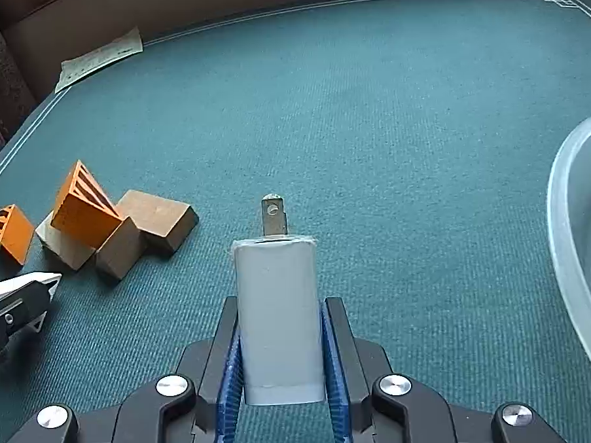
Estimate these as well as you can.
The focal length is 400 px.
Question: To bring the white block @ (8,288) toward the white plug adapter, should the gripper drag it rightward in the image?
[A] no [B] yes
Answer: B

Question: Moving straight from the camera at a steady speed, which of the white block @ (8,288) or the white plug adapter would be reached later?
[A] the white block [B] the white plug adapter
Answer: A

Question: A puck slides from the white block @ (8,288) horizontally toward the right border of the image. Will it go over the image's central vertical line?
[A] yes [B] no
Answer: A

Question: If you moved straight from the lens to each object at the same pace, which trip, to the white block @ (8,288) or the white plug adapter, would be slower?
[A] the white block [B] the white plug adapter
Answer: A

